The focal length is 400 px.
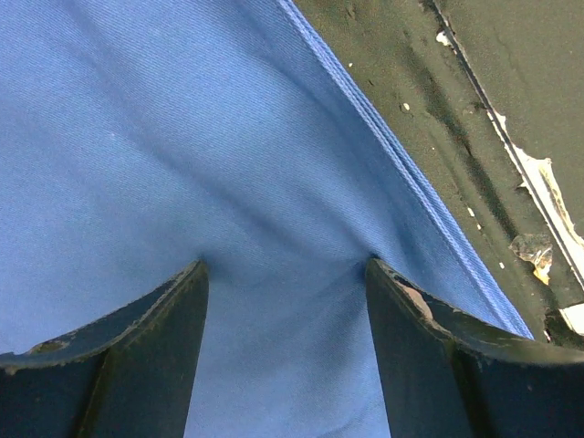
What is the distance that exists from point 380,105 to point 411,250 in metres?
0.052

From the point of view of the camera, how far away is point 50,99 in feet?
0.428

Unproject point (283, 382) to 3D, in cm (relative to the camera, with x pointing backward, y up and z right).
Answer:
(-16.3, -6.8, -0.4)

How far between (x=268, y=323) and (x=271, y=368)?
0.069 feet

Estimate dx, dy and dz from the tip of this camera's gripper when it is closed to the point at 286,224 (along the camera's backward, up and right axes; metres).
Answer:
(0.009, 0.017, 0.000)

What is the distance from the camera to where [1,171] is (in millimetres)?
139

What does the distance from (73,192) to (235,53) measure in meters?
0.076

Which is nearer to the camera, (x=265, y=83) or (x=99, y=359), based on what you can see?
(x=99, y=359)

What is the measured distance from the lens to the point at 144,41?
0.121m

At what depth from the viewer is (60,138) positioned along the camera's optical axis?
13.4cm

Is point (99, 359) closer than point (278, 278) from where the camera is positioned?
Yes

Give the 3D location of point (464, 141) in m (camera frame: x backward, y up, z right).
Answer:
(-0.131, 0.026, 0.058)

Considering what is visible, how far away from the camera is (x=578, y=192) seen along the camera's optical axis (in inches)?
5.27

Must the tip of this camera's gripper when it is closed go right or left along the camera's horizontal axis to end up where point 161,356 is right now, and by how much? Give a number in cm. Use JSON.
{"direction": "left", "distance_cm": 2.9}

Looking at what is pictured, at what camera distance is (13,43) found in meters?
0.125

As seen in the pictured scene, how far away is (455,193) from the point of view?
0.448 feet

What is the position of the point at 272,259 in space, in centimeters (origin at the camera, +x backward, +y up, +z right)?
(-14.5, -1.5, -0.7)

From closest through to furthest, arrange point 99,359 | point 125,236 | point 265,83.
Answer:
point 99,359 < point 265,83 < point 125,236

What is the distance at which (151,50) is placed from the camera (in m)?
0.122

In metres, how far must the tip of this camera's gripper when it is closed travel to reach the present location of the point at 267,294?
0.012

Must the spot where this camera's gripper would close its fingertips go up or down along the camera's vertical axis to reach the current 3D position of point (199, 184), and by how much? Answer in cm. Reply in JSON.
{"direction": "up", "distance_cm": 3.1}

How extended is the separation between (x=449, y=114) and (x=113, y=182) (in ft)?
0.382

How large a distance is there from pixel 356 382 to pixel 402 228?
69mm

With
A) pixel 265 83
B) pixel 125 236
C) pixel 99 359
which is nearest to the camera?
pixel 99 359

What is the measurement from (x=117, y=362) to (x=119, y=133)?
0.088 meters

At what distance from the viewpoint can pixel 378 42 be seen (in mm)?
122
